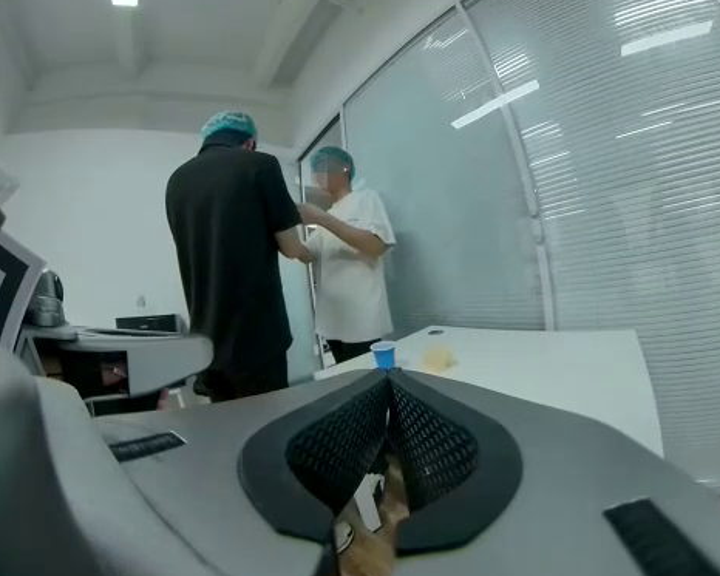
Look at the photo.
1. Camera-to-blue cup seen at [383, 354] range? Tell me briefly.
Somewhere near 64 cm.
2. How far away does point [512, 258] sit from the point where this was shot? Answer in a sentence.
Point [512, 258] sits about 76 cm away.
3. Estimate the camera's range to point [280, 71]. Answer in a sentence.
It's 198 cm away.
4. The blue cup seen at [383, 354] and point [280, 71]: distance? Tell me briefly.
Just about 314 cm.
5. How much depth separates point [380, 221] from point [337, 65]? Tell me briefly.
47 cm behind.
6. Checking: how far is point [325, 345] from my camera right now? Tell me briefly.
Maybe 238 cm.
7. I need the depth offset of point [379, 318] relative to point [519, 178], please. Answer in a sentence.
It's 39 cm farther away.
